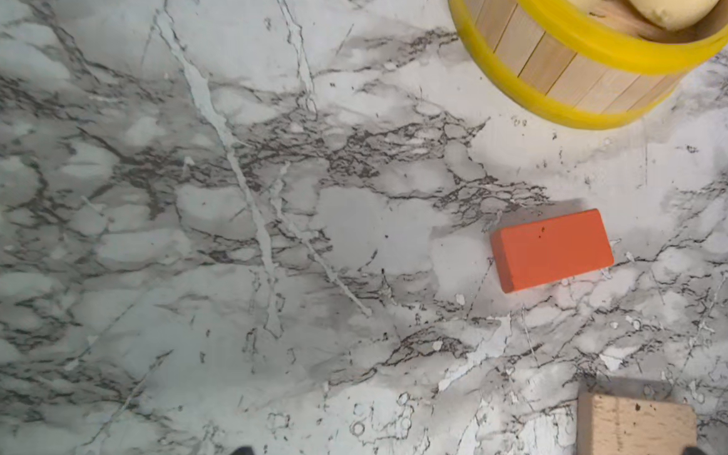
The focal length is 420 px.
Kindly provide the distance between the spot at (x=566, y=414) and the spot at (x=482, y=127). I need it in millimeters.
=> About 148 millimeters
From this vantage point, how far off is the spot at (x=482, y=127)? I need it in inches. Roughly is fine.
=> About 9 inches
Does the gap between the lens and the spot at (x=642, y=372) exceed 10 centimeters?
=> Yes
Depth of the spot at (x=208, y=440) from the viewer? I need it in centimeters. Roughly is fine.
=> About 19 centimeters
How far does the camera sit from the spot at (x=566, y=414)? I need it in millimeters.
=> About 191 millimeters
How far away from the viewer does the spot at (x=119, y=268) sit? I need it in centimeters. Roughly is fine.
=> About 20 centimeters
